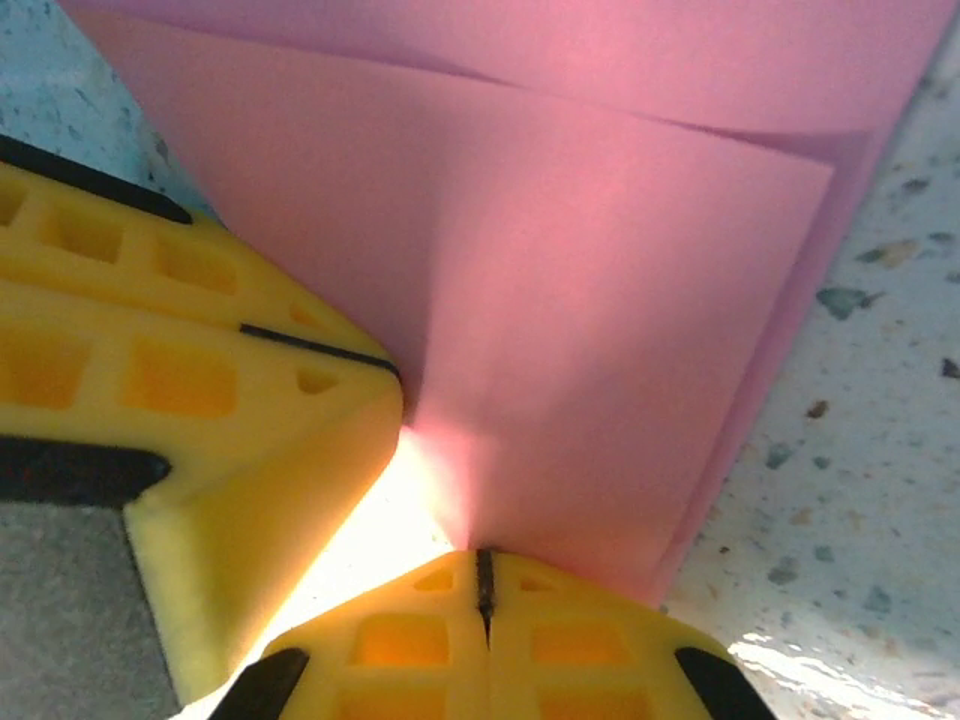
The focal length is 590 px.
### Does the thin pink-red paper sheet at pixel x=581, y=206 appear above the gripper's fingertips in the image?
Yes

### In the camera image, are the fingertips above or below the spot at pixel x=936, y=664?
Above

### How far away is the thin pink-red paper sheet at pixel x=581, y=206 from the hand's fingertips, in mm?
About 61 millimeters

